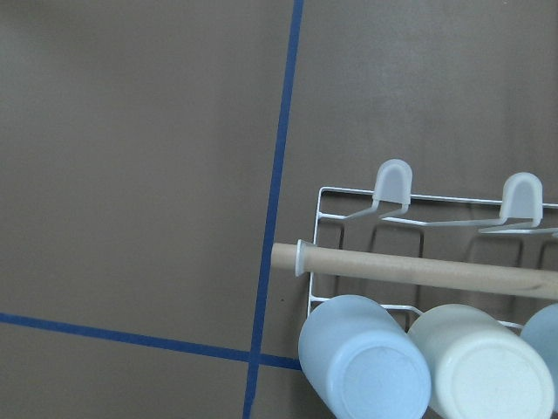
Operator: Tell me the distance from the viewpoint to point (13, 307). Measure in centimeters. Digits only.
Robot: 42.7
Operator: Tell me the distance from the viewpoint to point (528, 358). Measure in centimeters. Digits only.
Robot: 20.6
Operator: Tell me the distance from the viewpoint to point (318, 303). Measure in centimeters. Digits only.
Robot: 37.9
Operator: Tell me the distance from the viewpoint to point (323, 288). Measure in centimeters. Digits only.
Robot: 38.0
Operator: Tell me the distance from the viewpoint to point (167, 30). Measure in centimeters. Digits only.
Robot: 44.1
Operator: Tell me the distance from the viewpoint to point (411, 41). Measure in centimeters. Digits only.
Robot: 39.8
